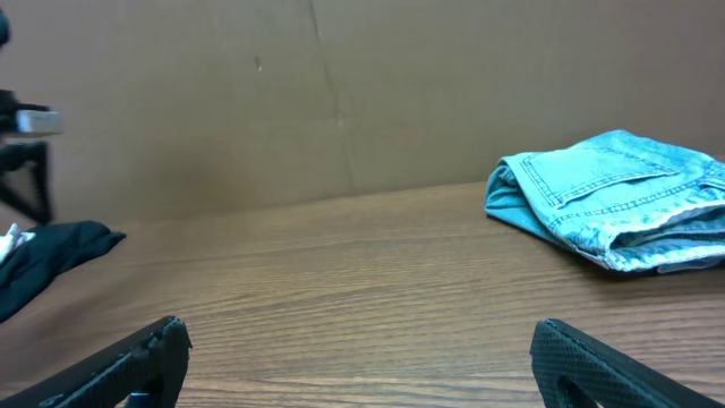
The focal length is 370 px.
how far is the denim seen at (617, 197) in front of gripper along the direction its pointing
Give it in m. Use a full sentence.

Projected onto the approach axis, the distance from the fingertips to the denim seen at (617, 197) comes to 0.276m.

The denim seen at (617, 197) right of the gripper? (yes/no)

yes

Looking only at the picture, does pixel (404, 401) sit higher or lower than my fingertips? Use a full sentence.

In the picture, pixel (404, 401) appears lower than the fingertips.

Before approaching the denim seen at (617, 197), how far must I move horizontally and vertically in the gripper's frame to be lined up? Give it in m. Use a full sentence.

Aligning the claw with the denim seen at (617, 197) in the tool frame takes 0.266m right and 0.081m down.

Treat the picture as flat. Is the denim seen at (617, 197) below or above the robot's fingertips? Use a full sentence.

The denim seen at (617, 197) appears above the robot's fingertips in the picture.

